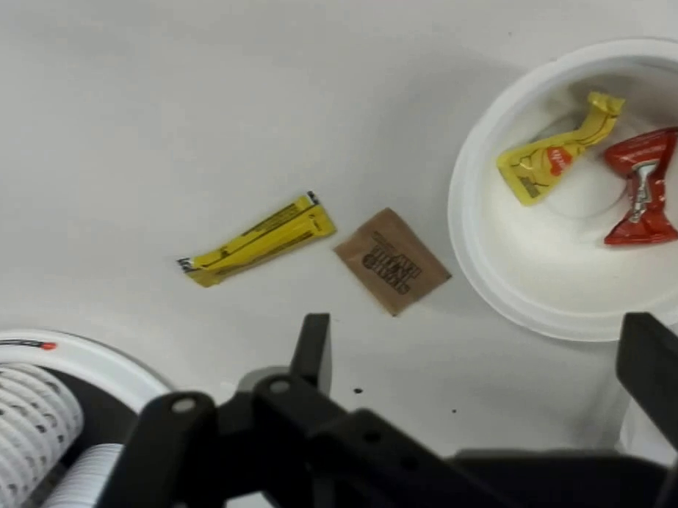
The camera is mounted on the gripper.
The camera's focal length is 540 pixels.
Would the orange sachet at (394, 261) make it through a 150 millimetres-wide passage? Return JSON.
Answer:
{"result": true}
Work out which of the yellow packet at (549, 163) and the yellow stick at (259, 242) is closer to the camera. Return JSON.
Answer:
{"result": "yellow packet"}
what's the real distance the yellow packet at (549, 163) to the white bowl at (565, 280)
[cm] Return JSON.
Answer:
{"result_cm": 7.0}
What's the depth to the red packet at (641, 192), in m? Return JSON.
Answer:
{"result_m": 0.301}
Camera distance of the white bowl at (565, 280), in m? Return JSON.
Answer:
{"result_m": 0.314}
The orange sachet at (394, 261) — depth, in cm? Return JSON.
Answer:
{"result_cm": 34.2}
